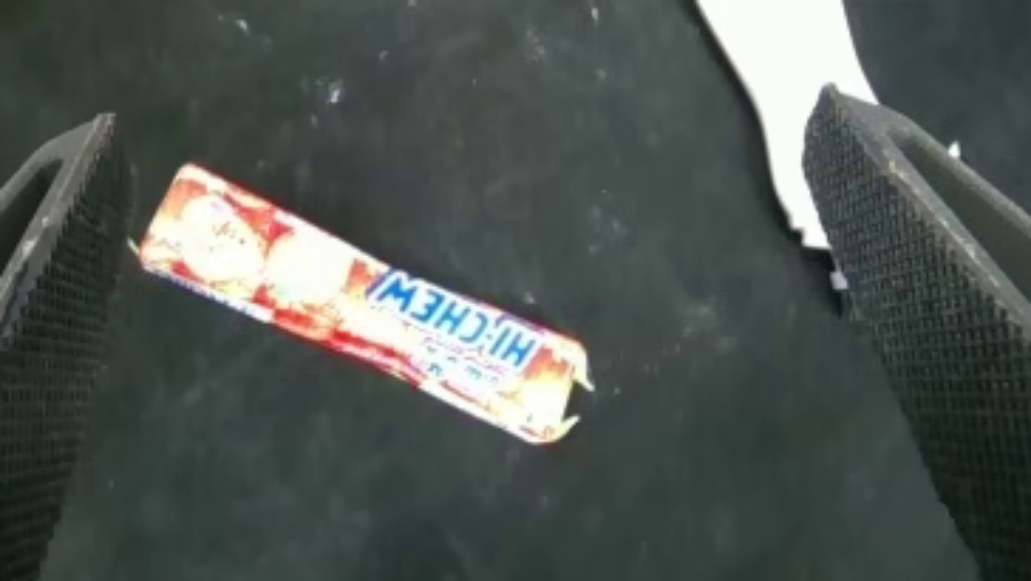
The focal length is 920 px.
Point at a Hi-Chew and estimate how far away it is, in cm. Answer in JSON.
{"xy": [352, 296], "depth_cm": 24.8}
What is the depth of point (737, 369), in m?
0.289
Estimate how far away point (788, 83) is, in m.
0.308
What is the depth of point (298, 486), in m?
0.247
